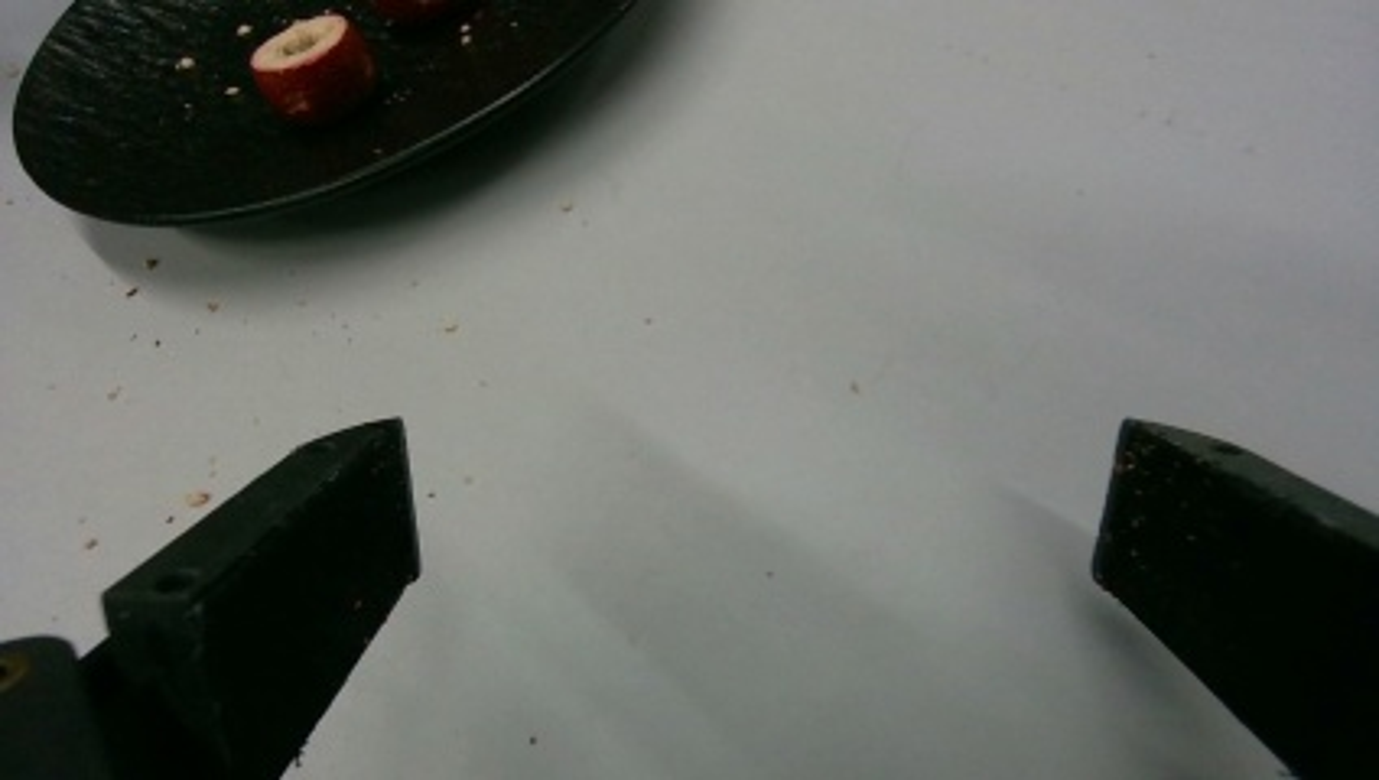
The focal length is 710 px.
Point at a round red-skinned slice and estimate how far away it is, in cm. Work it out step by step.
Position in the image: (313, 63)
Edge pixels: (270, 100), (364, 41)
Size in pixels = √((364 − 270)² + (100 − 41)²) = 111 px
Actual size ≈ 2.8 cm
Depth = focal length × actual size / size in pixels = 710 × 2.8 / 111 = 17.9 cm
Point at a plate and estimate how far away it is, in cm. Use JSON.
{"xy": [154, 144], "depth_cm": 19.3}
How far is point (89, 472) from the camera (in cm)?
15.4
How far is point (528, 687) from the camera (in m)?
0.11
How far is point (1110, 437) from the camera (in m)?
0.11
